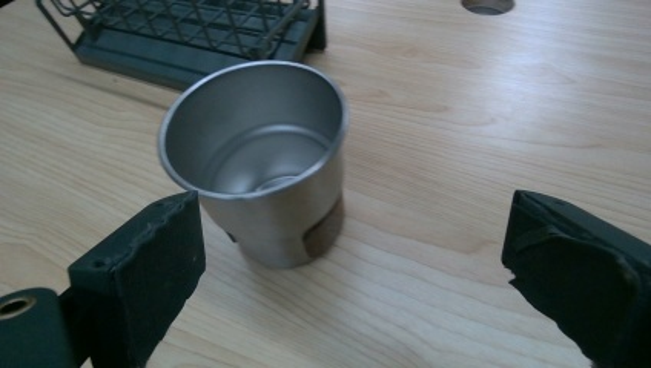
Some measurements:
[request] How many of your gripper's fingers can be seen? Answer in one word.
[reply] Two
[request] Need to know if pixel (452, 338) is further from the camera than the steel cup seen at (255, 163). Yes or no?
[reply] No.
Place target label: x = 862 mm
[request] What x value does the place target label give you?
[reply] The place target label gives an x value of 862 mm.
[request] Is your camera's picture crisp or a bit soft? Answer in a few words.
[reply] A bit soft and blurry
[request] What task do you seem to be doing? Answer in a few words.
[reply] Reaching to grasp a metal cup
